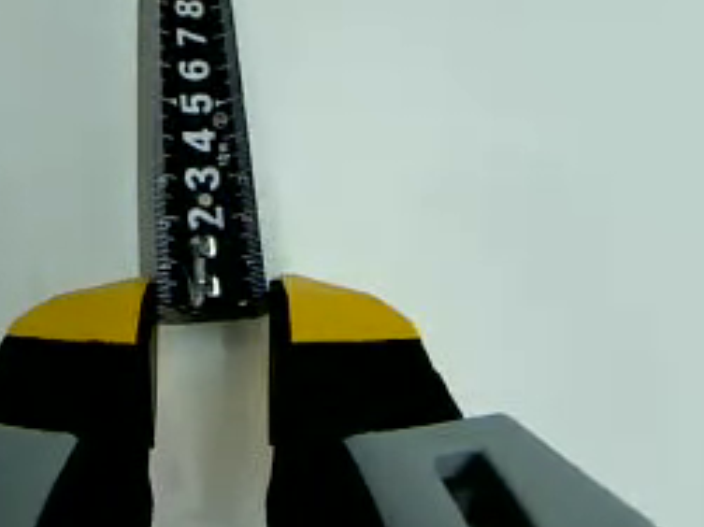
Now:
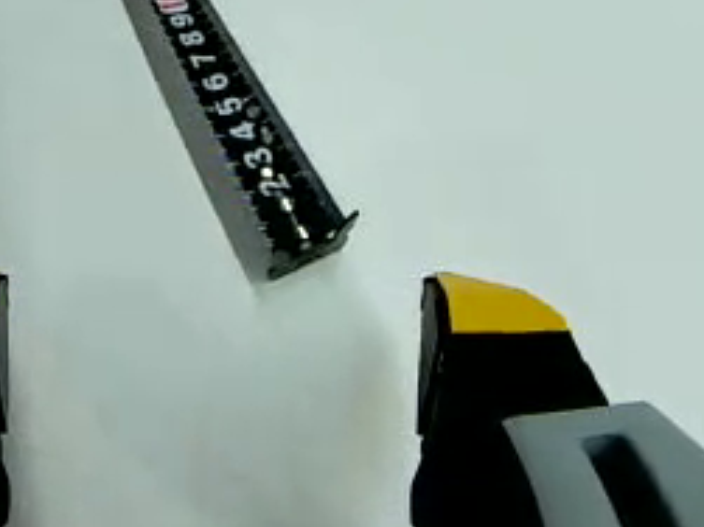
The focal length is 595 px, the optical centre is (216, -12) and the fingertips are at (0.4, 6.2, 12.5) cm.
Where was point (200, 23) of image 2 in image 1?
out of view
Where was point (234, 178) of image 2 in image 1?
[159, 192]
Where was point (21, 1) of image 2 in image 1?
out of view
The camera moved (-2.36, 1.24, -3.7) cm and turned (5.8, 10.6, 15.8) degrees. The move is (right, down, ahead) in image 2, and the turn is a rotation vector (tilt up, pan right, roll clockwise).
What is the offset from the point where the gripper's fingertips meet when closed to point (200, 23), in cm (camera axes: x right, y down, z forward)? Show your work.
Match in image 1: out of view, so can't triangulate
Depth by eye ≈ 20.0 cm
Right of the camera = (x − centre x) × depth ÷ focal length = (200 − 216) × 20.0 ÷ 595 = -0.5 cm
Down from the camera = (y − centre y) × depth ÷ focal length = (23 − (-12)) × 20.0 ÷ 595 = 1.2 cm
Offset = (right, down, depth) − fingertips = (-0.5, 1.2, 20.0) − (0.4, 6.2, 12.5) = (-0.9, -5.0, 7.5) cm
Between the fingers? no
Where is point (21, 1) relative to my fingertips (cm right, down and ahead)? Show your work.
Match in image 1: out of view, so can't triangulate
Depth by eye ≈ 22.4 cm
Right of the camera ≈ -7.6 cm
Down from the camera ≈ 0.5 cm
Offset = (right, down, depth) − fingertips = (-7.6, 0.5, 22.4) − (0.4, 6.2, 12.5) = (-8.0, -5.7, 9.9) cm
Between the fingers? no
